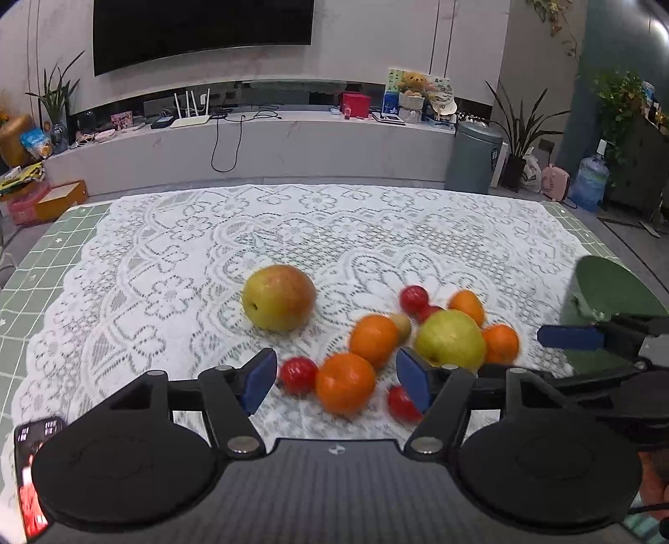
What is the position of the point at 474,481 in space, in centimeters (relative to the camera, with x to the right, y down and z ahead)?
(2.6, 3.8, 4.6)

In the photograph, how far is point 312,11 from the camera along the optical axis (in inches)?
43.13

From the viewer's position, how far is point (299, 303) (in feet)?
0.861

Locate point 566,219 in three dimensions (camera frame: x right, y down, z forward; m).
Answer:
(0.530, -0.139, 0.564)

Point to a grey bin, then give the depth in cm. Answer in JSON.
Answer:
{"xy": [475, 155], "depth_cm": 134.3}

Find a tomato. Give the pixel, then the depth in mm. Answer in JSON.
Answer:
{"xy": [298, 375], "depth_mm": 226}

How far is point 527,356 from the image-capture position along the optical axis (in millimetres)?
278

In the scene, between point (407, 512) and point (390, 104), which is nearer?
point (407, 512)

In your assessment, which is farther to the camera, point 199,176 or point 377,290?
point 199,176

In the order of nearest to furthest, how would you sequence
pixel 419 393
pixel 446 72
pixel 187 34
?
pixel 419 393 → pixel 187 34 → pixel 446 72

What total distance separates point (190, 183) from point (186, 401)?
1605 mm

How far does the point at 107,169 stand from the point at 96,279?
1.457 meters

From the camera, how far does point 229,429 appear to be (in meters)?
0.066

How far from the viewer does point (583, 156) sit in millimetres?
1845

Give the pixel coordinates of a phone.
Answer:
[26,477]

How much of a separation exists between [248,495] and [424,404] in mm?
77

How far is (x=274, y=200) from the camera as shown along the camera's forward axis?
1.575ft

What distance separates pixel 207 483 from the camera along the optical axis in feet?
0.152

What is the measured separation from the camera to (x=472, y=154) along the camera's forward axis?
1347 mm

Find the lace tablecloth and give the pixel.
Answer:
(167, 268)

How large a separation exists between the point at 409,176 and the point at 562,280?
53.30 inches
